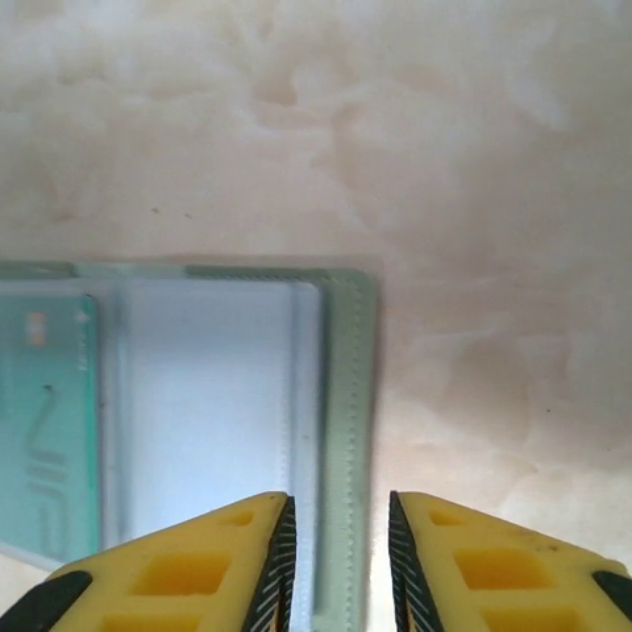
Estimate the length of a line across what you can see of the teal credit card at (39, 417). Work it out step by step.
Physical span: about 9.5 cm
Endpoints: (37, 293), (42, 567)
Apparent span = sqrt((42 - 37)^2 + (567 - 293)^2) = 274 px
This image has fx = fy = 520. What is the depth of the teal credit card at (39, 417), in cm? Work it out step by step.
Distance from the camera = focal length * physical span / apparent span = 520 * 9.5 / 274 = 18.0 cm
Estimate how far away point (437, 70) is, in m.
0.13
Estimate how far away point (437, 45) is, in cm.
12.6
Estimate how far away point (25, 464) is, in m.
0.18
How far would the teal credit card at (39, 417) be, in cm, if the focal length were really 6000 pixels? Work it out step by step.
Distance from the camera = focal length * physical span / apparent span = 6000 * 9.5 / 274 = 208.0 cm
